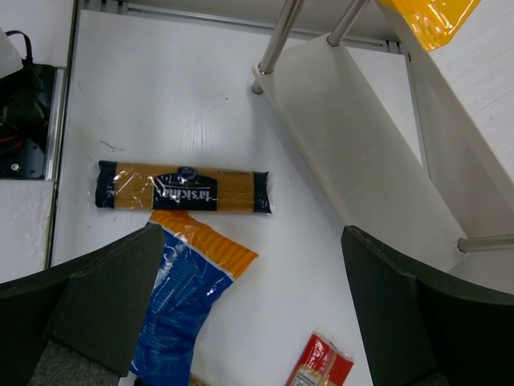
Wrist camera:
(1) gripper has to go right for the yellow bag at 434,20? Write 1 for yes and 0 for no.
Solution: 1
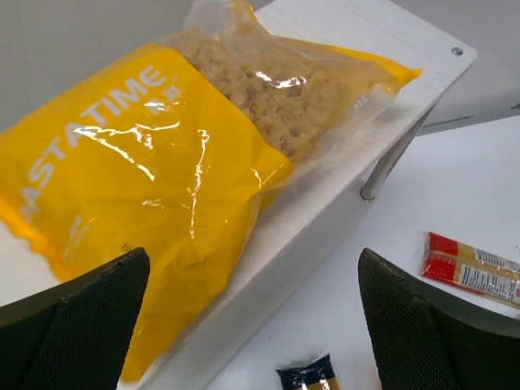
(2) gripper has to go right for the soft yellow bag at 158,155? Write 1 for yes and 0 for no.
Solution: 0
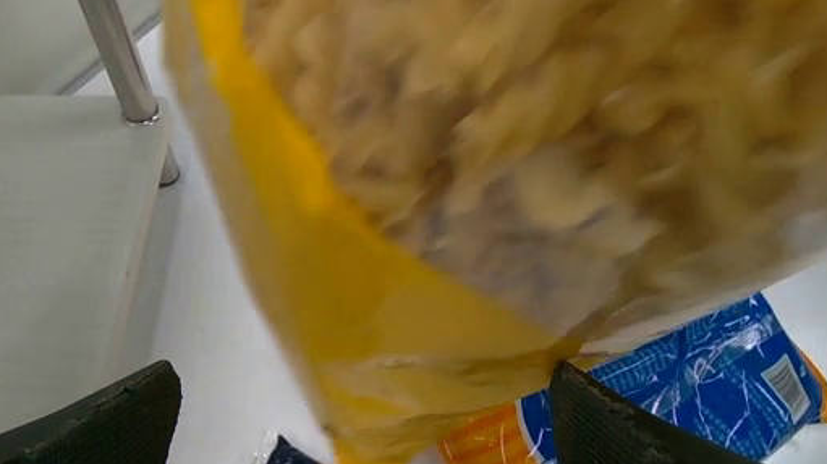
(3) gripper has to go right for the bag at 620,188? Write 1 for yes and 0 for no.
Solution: 1
